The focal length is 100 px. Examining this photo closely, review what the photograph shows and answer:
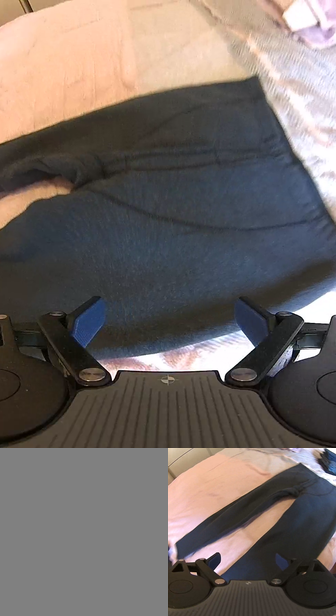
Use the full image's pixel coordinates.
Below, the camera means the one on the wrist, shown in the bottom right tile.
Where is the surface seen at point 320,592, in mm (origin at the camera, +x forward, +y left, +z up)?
(41, -45, -39)

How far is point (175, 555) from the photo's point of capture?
1.215ft

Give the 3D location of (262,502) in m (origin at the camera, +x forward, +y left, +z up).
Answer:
(0.388, -0.042, 0.126)

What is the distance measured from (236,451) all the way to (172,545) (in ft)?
3.32

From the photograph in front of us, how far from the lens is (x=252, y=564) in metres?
0.29

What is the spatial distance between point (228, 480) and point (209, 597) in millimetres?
605

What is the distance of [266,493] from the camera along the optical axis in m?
0.40

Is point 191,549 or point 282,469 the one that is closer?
point 191,549

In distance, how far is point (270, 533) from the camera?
0.32 meters

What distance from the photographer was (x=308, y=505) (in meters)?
0.33

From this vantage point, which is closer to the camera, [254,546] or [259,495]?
[254,546]

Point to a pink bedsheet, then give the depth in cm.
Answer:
[208,486], 53.8 cm

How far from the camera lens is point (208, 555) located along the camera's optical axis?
0.34 metres

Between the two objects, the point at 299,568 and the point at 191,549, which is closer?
the point at 299,568

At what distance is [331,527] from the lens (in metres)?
0.27

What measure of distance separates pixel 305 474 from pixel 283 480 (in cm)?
15.4

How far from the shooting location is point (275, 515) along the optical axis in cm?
35.3

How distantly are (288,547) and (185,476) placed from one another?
1.14 meters
